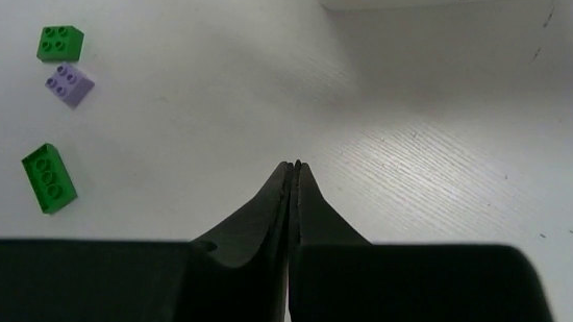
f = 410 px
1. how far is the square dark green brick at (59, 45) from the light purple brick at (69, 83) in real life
approx. 4.8 cm
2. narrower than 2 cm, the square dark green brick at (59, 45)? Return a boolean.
false
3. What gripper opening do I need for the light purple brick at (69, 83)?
approx. 3.7 cm
